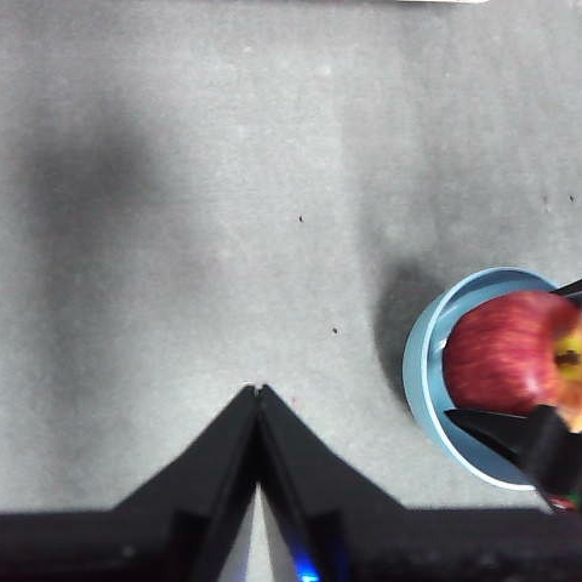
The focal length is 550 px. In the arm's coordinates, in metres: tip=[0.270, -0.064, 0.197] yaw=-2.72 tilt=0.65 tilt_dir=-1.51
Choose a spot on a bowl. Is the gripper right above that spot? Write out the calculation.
Bowl: pixel (429, 399)
Going straight down, the gripper lands at: (169, 426)
Error right in the picture ~ 0.133 m
Error up in the picture ~ 0.014 m
Picture right, in the arm's axes = (cos(yaw), sin(yaw)) = (cos(-2.72), sin(-2.72)) = (-0.912, -0.409)
Picture up, in the arm's axes = (-sin(yaw), cos(yaw)) = (0.409, -0.912)
Move = error right * picture right + error up * picture up = 0.133 * (-0.912, -0.409) + 0.014 * (0.409, -0.912) = (-0.116, -0.067) m
Goal = tip + move = (0.270, -0.064) + (-0.116, -0.067) = (0.154, -0.131) m
Distance to move = sqrt((-0.116)**2 + (-0.067)**2) = 0.134 m
Lined up (within 0.02 m)? 0.134 >= 0.02, so no
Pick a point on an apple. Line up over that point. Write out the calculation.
Apple: pixel (520, 352)
Going straight down, the gripper lands at: (169, 426)
Error right in the picture ~ 0.166 m
Error up in the picture ~ 0.036 m
Picture right, in the arm's axes = (cos(yaw), sin(yaw)) = (cos(-2.72), sin(-2.72)) = (-0.912, -0.409)
Picture up, in the arm's axes = (-sin(yaw), cos(yaw)) = (0.409, -0.912)
Move = error right * picture right + error up * picture up = 0.166 * (-0.912, -0.409) + 0.036 * (0.409, -0.912) = (-0.137, -0.101) m
Goal = tip + move = (0.270, -0.064) + (-0.137, -0.101) = (0.133, -0.165) m
Distance to move = sqrt((-0.137)**2 + (-0.101)**2) = 0.170 m
Lined up already (within 0.02 m)? 0.170 >= 0.02, so no
